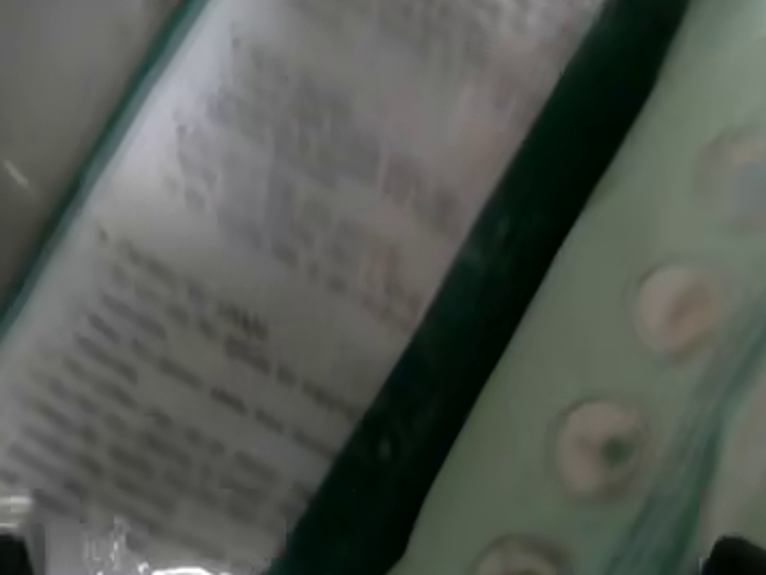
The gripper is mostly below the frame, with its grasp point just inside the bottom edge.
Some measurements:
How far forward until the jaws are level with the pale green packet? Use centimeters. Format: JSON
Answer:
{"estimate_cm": 2.3}
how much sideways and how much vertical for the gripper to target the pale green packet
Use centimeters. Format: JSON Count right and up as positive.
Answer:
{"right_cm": 4.8, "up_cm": 3.0}
